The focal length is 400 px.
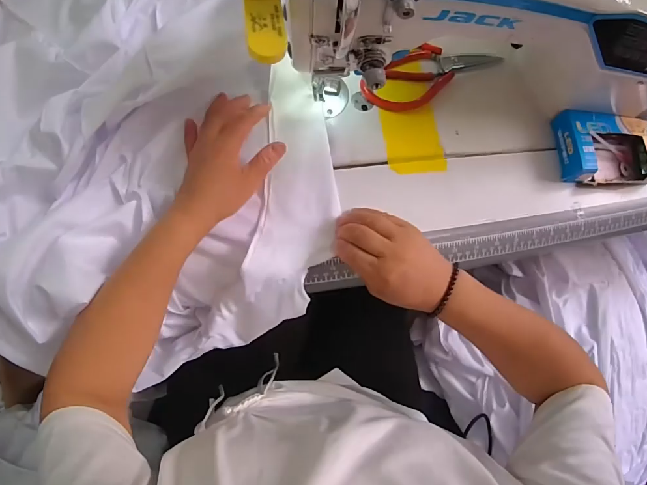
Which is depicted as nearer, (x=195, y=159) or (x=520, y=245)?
(x=195, y=159)

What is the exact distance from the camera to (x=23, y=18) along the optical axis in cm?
41.7

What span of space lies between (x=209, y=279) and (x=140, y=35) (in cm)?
32.8

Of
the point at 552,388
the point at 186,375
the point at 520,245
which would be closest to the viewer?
the point at 552,388

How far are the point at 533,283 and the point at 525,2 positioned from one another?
47.0cm

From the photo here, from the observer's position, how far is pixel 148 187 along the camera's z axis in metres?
0.384

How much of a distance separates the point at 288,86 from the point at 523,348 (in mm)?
354

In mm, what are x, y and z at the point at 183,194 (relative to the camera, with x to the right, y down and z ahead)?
(-126, -42, 344)

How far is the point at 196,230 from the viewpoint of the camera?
342mm

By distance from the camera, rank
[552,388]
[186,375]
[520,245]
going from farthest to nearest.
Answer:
[186,375]
[520,245]
[552,388]

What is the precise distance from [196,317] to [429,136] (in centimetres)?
32.1

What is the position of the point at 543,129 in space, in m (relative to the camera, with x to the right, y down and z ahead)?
(0.272, -0.134, 0.424)

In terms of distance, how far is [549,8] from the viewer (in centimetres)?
22.2

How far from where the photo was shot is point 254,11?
238mm

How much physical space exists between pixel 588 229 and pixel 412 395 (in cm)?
34.5

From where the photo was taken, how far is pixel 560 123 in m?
0.402

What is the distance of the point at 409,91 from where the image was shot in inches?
16.40

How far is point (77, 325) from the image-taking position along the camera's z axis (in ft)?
0.957

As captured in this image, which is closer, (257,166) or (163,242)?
(163,242)

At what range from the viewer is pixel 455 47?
42.3 centimetres

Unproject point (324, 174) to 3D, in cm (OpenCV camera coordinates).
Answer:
(0.1, -6.8, 39.8)

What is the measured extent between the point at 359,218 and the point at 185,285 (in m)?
0.182
